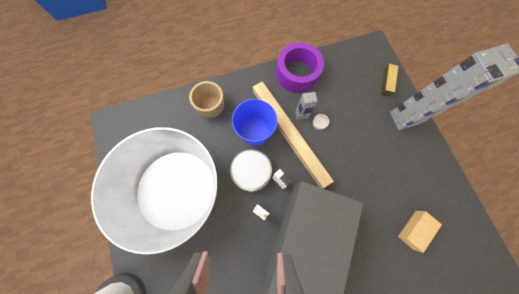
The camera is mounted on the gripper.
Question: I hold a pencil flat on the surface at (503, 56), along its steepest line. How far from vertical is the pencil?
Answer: Approx. 90°

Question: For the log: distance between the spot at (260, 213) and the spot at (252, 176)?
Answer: Approx. 7.5 centimetres

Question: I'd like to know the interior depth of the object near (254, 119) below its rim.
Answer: Approx. 6.9 centimetres

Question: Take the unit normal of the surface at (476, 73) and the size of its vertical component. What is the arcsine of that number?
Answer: Approx. 0°

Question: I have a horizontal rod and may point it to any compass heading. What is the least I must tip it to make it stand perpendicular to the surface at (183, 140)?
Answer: Approx. 12°

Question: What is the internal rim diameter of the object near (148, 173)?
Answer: Approx. 20.5 centimetres

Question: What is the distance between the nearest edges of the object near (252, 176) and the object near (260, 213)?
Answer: Approx. 2.8 centimetres

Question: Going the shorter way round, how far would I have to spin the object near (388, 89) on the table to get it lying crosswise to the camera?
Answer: Approx. 74°

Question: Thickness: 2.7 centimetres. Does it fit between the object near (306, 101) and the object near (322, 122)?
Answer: No

